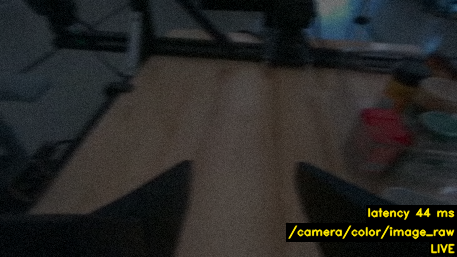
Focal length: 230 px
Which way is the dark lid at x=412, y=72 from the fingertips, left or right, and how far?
About 270 mm to the right.
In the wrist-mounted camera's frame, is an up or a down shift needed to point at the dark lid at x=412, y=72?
Should be up.
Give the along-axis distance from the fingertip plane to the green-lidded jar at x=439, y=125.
It's 159 mm.
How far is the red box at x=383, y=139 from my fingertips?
Distance is 260 mm.
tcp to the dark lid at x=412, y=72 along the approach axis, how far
Something like 261 mm.
